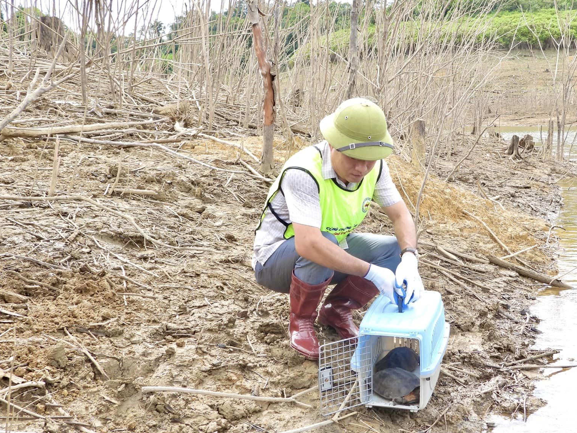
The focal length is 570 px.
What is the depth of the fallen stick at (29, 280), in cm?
252.7
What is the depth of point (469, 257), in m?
4.434
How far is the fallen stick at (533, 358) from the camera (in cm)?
305.2
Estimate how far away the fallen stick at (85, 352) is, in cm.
221.3
